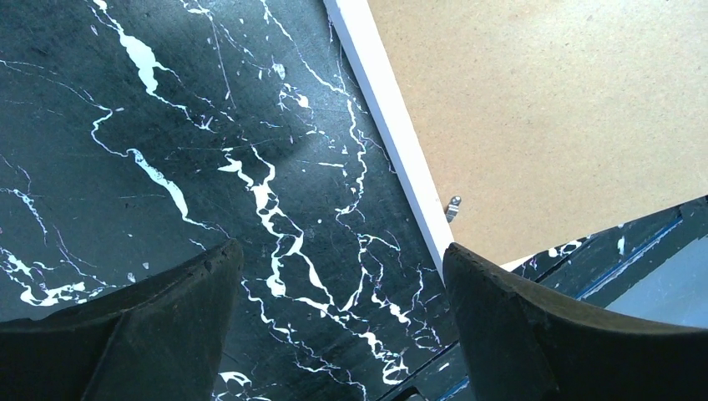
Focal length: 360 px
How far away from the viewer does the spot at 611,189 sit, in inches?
around 13.2 in

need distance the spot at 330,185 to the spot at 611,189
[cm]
around 27.6 cm

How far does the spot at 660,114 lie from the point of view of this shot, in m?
around 0.315 m

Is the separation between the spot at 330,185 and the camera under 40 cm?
yes

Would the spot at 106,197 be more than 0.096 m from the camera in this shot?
yes

